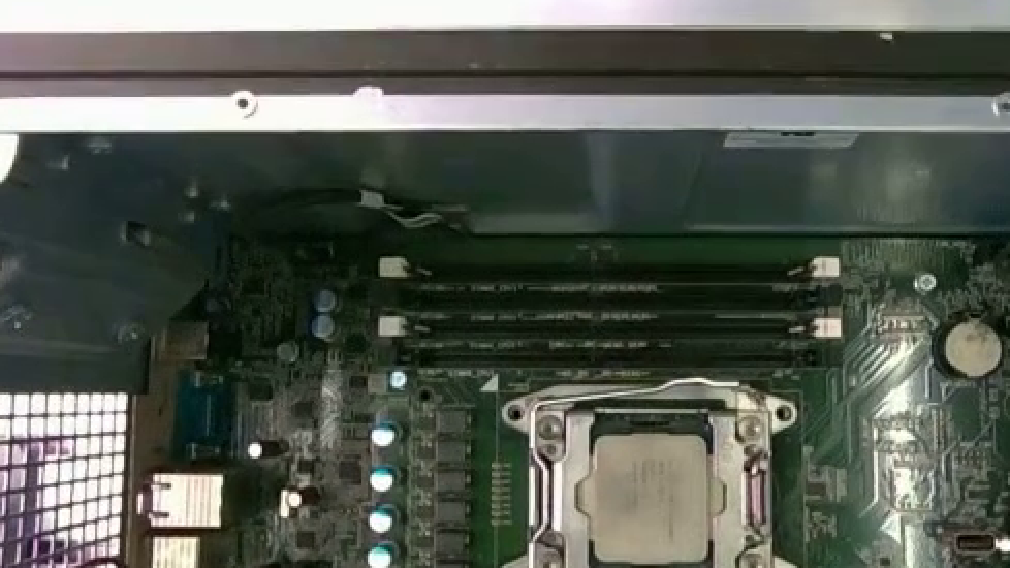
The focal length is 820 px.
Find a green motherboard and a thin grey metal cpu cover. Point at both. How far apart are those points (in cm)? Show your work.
Green motherboard: at (918, 474), depth ≈ 28.6 cm
Thin grey metal cpu cover: at (542, 505), depth ≈ 28.0 cm
Gap across the image ≈ 13.1 cm
Depth gap = 28.6 - 28.0 = 0.6 cm
Distance = √(gap across the image² + depth gap²) = √(13.1² + 0.6²) = 13.1 cm
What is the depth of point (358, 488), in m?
0.285
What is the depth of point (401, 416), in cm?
28.8
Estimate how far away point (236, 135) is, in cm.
14.9
